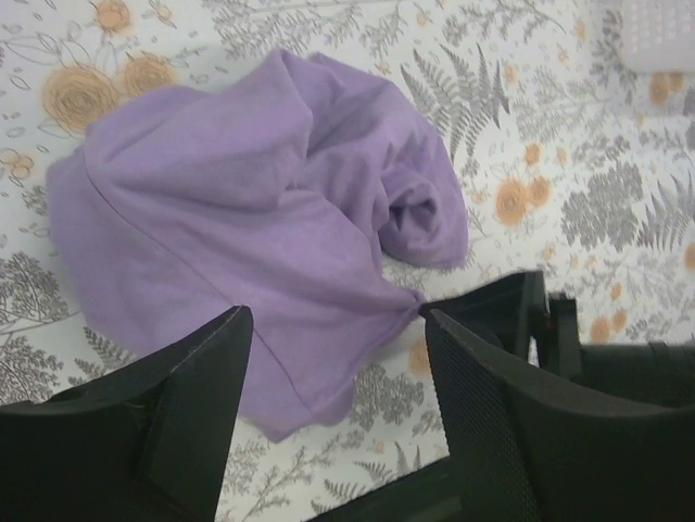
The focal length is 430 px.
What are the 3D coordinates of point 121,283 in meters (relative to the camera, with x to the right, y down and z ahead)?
(-0.117, 0.010, 0.228)

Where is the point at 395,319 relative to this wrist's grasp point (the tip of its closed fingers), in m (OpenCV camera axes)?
(0.043, 0.022, 0.163)

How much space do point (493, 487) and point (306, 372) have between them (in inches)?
8.43

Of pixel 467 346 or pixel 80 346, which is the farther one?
pixel 80 346

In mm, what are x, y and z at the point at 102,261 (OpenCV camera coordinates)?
(-125, -2, 224)

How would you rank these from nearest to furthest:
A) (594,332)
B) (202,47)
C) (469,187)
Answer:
(202,47) < (469,187) < (594,332)

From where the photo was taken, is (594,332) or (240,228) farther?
(594,332)

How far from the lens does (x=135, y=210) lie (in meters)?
0.213

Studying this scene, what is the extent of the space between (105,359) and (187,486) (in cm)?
21.7

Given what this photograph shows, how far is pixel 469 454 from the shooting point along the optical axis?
0.316 ft

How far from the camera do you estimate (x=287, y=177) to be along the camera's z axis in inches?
9.25

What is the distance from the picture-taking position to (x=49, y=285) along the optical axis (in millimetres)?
254

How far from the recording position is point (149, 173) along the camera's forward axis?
0.679ft

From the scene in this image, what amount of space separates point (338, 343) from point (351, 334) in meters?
0.011

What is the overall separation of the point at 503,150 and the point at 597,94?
15.7 centimetres

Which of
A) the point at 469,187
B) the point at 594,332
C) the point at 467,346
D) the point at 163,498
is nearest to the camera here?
the point at 163,498

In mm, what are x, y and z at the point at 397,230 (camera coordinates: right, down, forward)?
(45, -27, 327)

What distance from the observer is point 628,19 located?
45.3 cm

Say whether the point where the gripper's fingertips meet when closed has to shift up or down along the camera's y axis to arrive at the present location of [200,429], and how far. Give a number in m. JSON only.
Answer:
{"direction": "down", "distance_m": 0.020}

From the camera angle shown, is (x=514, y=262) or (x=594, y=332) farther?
(x=594, y=332)

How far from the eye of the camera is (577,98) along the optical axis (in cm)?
44.7

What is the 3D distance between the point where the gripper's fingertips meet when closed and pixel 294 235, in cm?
11.5

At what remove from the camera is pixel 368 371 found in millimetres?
364

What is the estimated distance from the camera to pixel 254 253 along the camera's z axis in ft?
0.802

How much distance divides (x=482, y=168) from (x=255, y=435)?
306mm

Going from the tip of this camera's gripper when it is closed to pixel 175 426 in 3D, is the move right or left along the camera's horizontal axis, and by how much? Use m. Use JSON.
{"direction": "left", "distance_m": 0.031}

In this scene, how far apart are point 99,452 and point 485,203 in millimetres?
396
